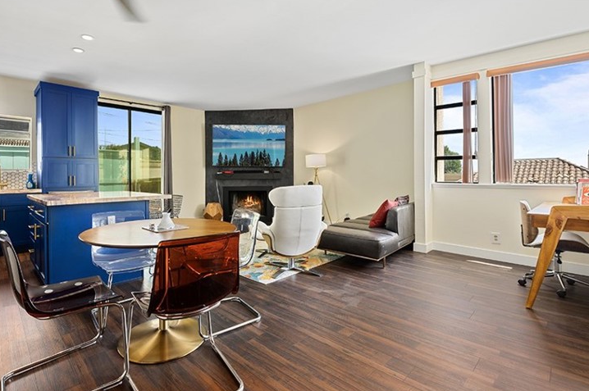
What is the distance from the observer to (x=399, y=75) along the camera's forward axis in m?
4.83

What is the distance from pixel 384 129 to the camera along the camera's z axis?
214 inches

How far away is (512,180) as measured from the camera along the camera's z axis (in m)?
4.17

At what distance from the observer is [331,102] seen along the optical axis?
6166 millimetres

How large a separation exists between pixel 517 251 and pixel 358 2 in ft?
11.3

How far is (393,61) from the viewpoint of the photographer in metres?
4.20

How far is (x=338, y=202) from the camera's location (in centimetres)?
622

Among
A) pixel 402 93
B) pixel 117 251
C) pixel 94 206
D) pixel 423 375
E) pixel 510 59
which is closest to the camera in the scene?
pixel 423 375

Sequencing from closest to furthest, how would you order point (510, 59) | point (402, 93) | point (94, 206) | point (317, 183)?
point (94, 206) → point (510, 59) → point (402, 93) → point (317, 183)

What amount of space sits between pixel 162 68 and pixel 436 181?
4249 mm

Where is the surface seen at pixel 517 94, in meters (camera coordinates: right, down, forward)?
(2.67, -1.26, 4.11)

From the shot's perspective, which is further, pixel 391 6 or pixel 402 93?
pixel 402 93

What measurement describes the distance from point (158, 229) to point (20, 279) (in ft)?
2.73

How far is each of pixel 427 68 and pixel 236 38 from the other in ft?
8.94

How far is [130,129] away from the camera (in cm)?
555

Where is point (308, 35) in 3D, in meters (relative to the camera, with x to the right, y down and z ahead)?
(0.12, -1.73, 3.26)

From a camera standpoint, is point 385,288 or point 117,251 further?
point 385,288

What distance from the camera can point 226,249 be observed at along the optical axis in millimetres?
1646

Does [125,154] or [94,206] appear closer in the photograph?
[94,206]

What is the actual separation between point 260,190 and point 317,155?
5.23ft

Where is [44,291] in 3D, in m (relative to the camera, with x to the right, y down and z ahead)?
(-1.42, 0.54, 1.58)

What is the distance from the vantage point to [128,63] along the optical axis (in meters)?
3.68

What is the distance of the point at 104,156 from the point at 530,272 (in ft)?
20.8
